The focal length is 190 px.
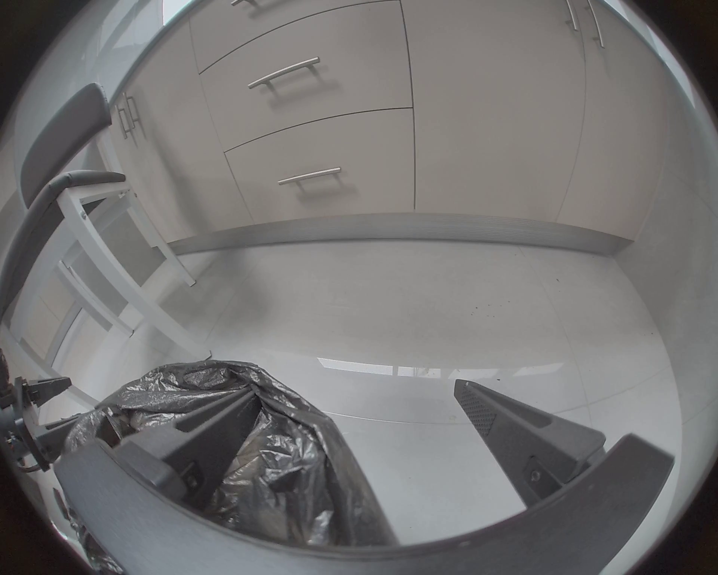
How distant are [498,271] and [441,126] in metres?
0.346

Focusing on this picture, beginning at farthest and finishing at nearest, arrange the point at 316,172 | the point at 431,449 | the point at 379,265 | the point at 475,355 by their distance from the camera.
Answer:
the point at 379,265 → the point at 316,172 → the point at 475,355 → the point at 431,449

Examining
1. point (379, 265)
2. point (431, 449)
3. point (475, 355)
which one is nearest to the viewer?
point (431, 449)

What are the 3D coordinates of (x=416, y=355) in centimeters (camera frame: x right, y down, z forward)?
(9.5, 11.4, 30.9)

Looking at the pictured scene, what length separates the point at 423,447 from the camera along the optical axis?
0.211 m

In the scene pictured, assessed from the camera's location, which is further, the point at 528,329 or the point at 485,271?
the point at 485,271

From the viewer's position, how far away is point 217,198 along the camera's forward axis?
1.511ft

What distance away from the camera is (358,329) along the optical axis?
0.361 meters

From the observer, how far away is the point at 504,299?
354 mm

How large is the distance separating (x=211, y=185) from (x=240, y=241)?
251 mm

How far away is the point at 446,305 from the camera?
37.0 centimetres

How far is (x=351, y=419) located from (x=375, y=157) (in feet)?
1.546

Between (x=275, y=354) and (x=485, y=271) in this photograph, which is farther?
(x=485, y=271)

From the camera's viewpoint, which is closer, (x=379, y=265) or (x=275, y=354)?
(x=275, y=354)

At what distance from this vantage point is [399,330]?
0.347 metres

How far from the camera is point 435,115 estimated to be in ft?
0.873

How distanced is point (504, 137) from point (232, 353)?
2.313 feet

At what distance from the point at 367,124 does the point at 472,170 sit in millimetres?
230

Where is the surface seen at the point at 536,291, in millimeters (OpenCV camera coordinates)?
(408, 9, 352)

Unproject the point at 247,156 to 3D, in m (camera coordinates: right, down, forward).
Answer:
(-0.271, -0.314, 0.368)

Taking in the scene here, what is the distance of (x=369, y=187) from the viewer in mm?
398

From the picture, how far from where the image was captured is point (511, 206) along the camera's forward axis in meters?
0.354

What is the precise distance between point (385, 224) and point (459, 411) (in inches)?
17.79
